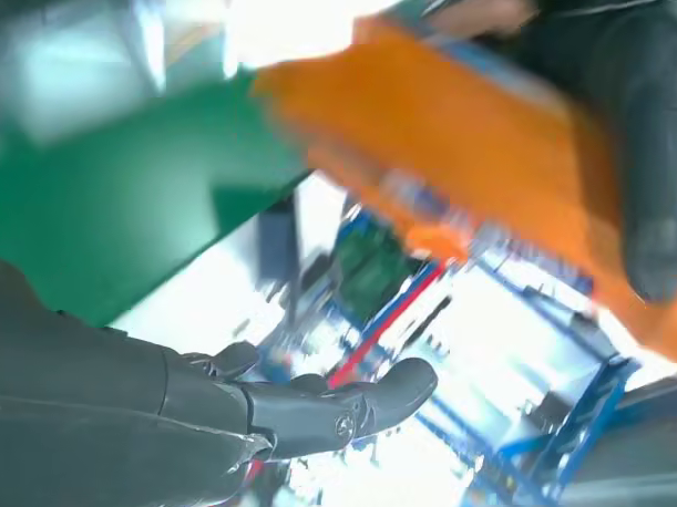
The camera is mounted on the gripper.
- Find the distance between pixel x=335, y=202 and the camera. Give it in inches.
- 40.1 in.
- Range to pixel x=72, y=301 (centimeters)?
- 54.6 cm.
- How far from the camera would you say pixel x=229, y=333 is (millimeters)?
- 1074 mm.
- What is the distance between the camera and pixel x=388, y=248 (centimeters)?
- 306.2 cm.
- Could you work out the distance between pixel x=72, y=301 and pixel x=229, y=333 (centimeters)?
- 54.7 cm.
